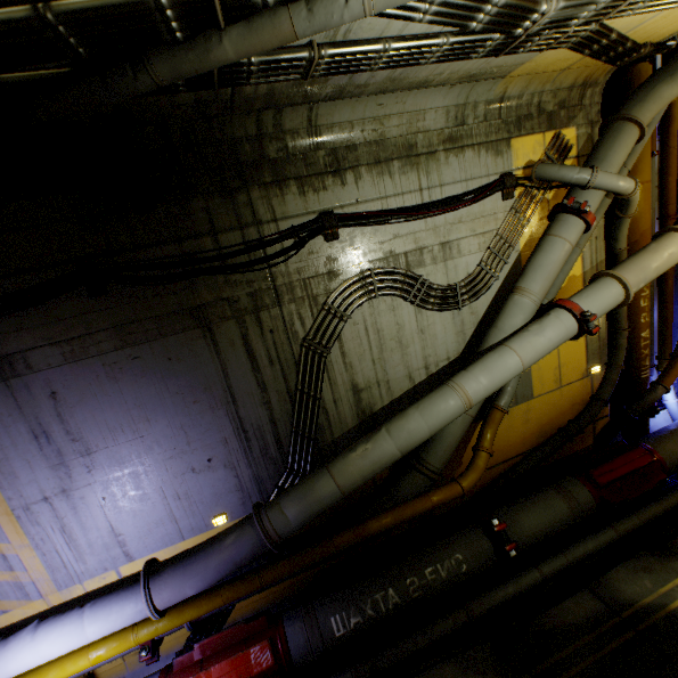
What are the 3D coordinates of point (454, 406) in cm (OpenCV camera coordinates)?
(153, 90, 481)

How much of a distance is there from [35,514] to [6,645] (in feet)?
4.48

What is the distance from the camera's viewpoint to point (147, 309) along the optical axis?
4646 millimetres

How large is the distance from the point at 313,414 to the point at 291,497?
1311mm

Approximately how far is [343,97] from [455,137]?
1.94m

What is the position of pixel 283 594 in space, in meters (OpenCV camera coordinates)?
(-0.92, 4.22, 5.95)

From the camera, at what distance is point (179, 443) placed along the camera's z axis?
16.6 ft

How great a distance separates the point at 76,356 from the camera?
4511mm

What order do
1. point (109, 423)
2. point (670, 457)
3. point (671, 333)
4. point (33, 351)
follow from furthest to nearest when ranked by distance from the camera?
1. point (671, 333)
2. point (670, 457)
3. point (109, 423)
4. point (33, 351)

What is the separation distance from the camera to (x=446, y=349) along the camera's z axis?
19.8 feet

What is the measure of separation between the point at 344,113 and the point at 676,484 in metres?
8.45

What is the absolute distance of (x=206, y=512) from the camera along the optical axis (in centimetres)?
534

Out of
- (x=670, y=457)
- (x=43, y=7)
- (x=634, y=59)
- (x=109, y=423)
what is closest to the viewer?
(x=43, y=7)

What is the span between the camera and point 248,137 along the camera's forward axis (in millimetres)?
4546

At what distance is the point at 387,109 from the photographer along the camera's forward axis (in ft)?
16.1

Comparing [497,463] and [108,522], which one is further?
[497,463]

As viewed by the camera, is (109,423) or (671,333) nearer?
(109,423)

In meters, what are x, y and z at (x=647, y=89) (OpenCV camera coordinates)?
(4.53, -3.66, 5.35)

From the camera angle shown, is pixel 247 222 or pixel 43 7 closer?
pixel 43 7

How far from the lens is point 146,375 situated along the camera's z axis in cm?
478

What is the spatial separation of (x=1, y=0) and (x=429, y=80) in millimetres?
4064

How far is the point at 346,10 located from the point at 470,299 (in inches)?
173

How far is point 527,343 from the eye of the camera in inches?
199
